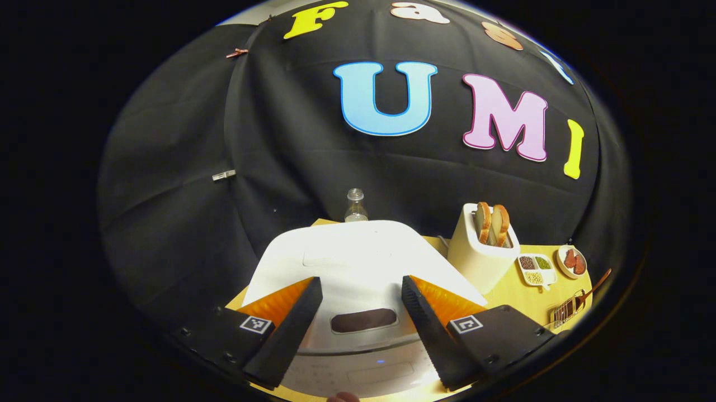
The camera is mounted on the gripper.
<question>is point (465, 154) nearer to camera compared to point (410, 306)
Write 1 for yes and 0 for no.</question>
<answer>0</answer>
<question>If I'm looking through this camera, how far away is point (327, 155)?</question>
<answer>Approximately 56 centimeters.</answer>
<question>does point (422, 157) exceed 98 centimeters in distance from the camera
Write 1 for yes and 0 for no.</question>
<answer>0</answer>
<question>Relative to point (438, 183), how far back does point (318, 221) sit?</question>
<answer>Approximately 15 centimeters.</answer>
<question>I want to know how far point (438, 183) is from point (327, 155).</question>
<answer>Approximately 37 centimeters.</answer>
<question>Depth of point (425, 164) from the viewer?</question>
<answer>Approximately 50 centimeters.</answer>
